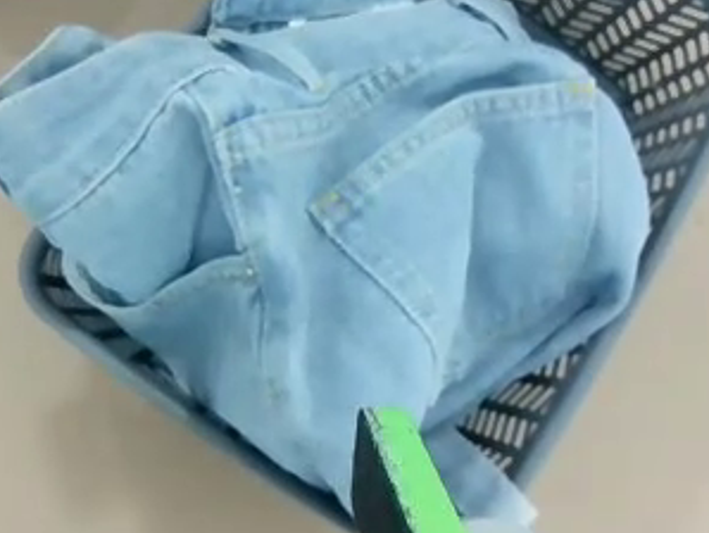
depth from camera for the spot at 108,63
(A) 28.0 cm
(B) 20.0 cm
(A) 28.0 cm
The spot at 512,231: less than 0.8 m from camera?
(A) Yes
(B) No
(A) Yes
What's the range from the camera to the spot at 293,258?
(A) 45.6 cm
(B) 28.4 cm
(B) 28.4 cm
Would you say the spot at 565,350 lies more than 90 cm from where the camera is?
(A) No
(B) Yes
(A) No
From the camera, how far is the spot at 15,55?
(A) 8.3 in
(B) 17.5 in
(B) 17.5 in
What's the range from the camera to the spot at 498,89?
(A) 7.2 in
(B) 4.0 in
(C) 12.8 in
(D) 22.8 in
(C) 12.8 in
